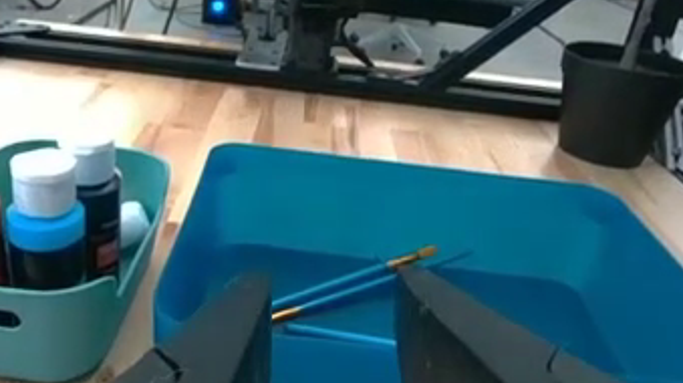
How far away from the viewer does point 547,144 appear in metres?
0.697

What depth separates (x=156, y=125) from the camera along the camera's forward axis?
1.951 feet

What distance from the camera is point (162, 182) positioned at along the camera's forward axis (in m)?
0.379

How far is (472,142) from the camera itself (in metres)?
0.673

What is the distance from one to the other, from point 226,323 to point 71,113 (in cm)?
56.8

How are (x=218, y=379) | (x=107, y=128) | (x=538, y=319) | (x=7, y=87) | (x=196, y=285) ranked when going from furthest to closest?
(x=7, y=87) → (x=107, y=128) → (x=538, y=319) → (x=196, y=285) → (x=218, y=379)

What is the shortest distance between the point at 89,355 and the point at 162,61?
49.6 centimetres

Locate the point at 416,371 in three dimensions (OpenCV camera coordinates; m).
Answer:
(0.010, 0.026, 0.096)

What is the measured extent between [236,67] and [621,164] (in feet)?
1.356

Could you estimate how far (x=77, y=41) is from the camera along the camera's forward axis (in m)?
0.757

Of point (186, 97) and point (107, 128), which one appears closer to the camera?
point (107, 128)

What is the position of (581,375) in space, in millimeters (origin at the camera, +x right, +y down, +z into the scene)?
(25, 19, 71)

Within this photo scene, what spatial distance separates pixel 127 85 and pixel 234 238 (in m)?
0.328

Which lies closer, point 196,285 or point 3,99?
point 196,285

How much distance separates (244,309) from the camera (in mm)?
86

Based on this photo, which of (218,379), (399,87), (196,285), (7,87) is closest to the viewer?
(218,379)

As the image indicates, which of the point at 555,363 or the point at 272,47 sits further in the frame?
the point at 272,47

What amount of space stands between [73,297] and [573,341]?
276 mm

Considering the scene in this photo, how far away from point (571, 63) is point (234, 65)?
0.353m

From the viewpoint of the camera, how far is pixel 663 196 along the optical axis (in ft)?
2.001

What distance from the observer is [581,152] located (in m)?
0.667

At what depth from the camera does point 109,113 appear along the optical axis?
1.979ft

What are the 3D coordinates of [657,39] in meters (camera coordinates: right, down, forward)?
(0.327, -0.159, 0.709)
